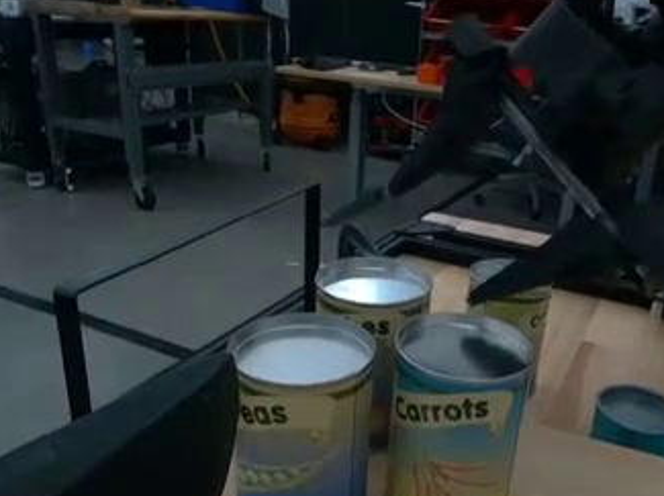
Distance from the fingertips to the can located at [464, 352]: 8.1 inches.
